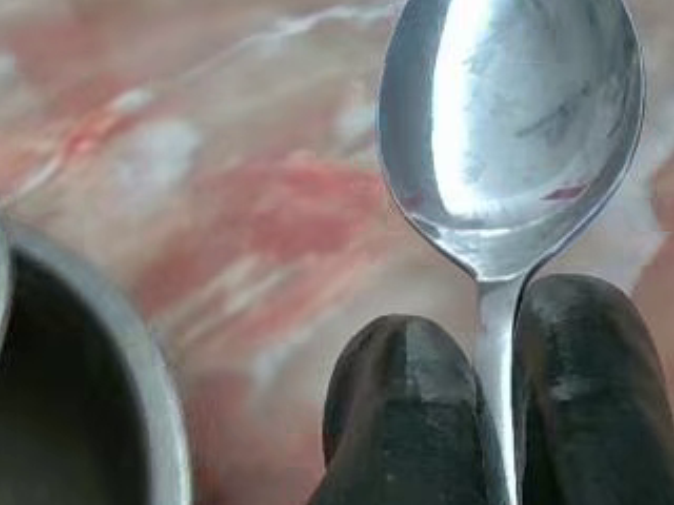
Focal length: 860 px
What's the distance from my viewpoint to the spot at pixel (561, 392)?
I'd say 7.5 centimeters.

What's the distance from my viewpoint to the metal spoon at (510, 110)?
I'd say 12.3 centimeters.

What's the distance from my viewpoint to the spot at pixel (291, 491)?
I'd say 15.1 centimeters.

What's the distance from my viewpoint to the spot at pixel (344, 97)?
I'd say 24.9 centimeters.

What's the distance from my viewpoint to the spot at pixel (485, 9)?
I'd say 12.8 centimeters.

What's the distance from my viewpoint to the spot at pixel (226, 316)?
I'd say 18.8 centimeters.

